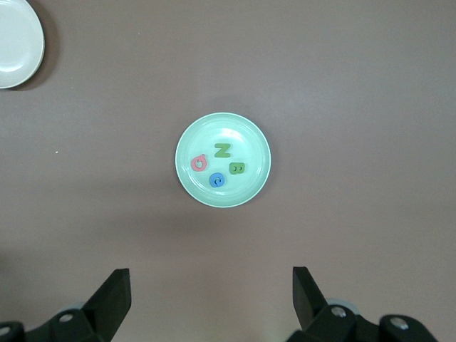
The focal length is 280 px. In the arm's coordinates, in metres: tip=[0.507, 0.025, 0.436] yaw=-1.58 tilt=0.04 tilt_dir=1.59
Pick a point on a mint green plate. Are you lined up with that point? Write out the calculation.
Mint green plate: pixel (222, 151)
Going straight down, the gripper lands at: (231, 176)
Error right in the image ≈ -0.017 m
Error up in the image ≈ 0.054 m
Image right, in the arm's axes = (cos(yaw), sin(yaw)) = (cos(-1.58), sin(-1.58)) = (-0.009, -1.000)
Image up, in the arm's axes = (-sin(yaw), cos(yaw)) = (1.000, -0.009)
Move = error right × image right + error up × image up = -0.017 × (-0.009, -1.000) + 0.054 × (1.000, -0.009) = (0.054, 0.017) m
Target = tip + move = (0.507, 0.025) + (0.054, 0.017) = (0.561, 0.042) m
Length of the move = √(0.054² + 0.017²) = 0.057 m
Lined up (within 0.02 m)? 0.057 ≥ 0.02, so no
